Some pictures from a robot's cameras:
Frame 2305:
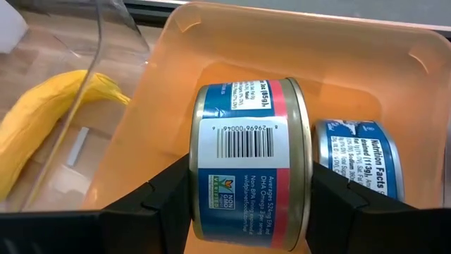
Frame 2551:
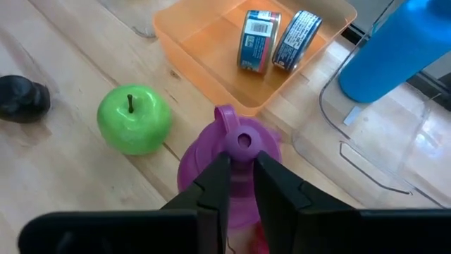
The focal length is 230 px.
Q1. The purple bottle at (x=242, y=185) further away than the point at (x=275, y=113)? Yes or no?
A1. no

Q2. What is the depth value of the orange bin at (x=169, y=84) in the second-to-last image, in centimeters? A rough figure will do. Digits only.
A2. 19

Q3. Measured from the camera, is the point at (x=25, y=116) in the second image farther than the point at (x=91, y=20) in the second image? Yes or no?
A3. no

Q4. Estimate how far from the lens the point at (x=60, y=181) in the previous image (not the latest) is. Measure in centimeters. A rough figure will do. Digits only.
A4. 23

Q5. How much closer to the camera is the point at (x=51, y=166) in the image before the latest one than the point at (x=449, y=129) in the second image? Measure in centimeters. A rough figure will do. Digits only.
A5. 12

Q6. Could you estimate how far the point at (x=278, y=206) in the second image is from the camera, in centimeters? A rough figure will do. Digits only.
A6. 7

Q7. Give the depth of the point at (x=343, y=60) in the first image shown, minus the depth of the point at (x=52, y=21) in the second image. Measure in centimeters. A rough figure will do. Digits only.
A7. -17

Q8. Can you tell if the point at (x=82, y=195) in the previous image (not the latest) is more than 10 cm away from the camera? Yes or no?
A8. yes

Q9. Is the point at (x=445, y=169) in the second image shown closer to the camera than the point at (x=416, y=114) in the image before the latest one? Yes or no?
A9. no

